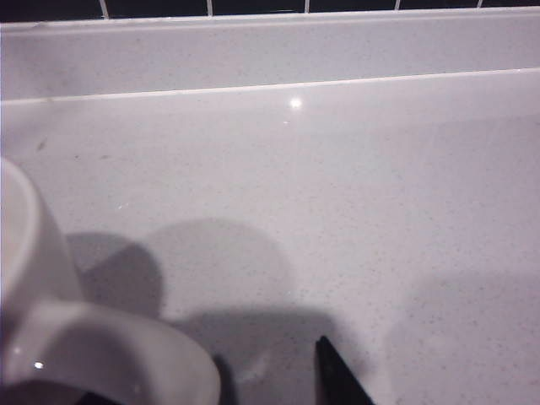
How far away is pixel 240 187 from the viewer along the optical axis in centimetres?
23.6

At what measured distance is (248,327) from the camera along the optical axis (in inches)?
6.59

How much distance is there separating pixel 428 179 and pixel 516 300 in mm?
91

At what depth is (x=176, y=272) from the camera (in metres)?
0.188

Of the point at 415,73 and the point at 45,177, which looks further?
the point at 415,73

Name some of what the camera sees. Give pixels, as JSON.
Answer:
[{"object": "mug", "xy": [51, 311]}]

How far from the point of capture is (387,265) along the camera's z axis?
19.5 centimetres

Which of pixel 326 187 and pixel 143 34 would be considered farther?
pixel 143 34

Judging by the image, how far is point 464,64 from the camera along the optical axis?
35.5cm

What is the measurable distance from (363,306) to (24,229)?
137 mm

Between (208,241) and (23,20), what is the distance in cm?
22.8

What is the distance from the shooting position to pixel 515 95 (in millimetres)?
337

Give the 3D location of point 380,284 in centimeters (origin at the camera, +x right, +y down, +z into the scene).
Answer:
(5.1, 4.0, 18.6)

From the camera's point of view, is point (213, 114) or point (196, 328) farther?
point (213, 114)

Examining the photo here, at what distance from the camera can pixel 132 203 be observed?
0.223 metres

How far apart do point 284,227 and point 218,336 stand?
0.071 meters

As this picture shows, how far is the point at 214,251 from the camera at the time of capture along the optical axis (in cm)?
19.9

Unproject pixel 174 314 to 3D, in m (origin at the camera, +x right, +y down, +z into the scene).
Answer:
(-0.045, 0.050, 0.172)
